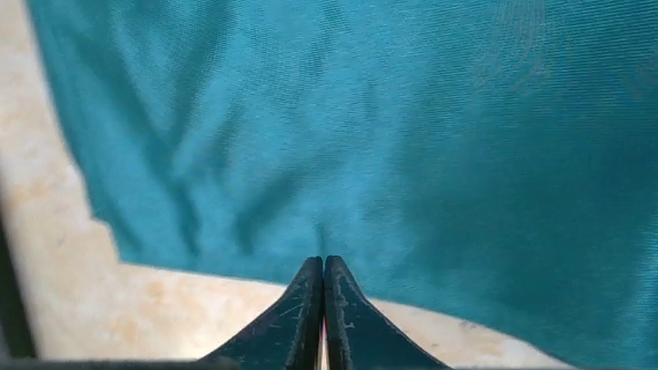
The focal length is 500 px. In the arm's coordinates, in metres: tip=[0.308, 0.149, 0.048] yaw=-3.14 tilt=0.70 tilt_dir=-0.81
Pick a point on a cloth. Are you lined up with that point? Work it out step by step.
Cloth: pixel (421, 95)
Spot straight below the gripper: (368, 228)
Gap right in the picture ≈ 0.016 m
Gap up in the picture ≈ 0.048 m
Picture right, in the arm's axes = (cos(yaw), sin(yaw)) = (cos(-3.14), sin(-3.14)) = (-1.000, -0.002)
Picture up, in the arm's axes = (-sin(yaw), cos(yaw)) = (0.002, -1.000)
Move = gap right × picture right + gap up × picture up = 0.016 × (-1.000, -0.002) + 0.048 × (0.002, -1.000) = (-0.016, -0.048) m
Goal = tip + move = (0.308, 0.149) + (-0.016, -0.048) = (0.292, 0.101) m
Distance to move = √((-0.016)² + (-0.048)²) = 0.051 m
Lined up (within 0.02 m)? 0.051 ≥ 0.02, so no
